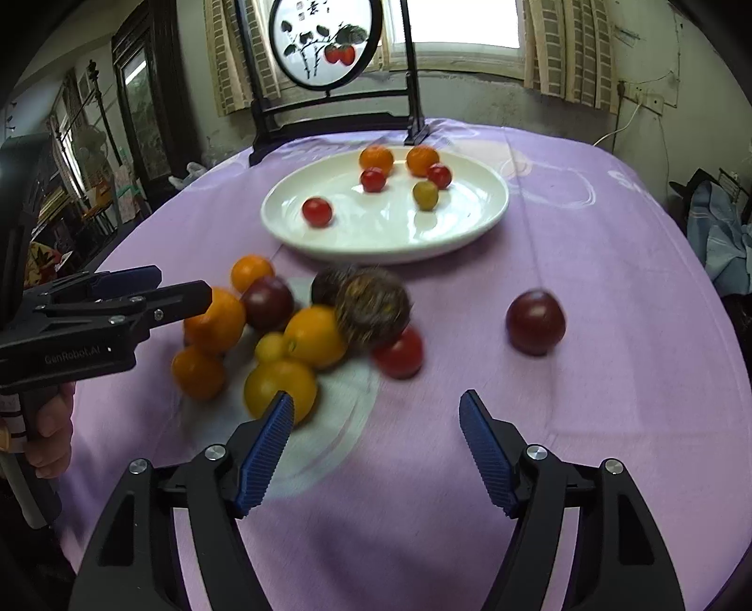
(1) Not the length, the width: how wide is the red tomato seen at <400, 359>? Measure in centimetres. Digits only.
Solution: 2.7
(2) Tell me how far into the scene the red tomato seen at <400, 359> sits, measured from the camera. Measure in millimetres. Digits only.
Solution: 155
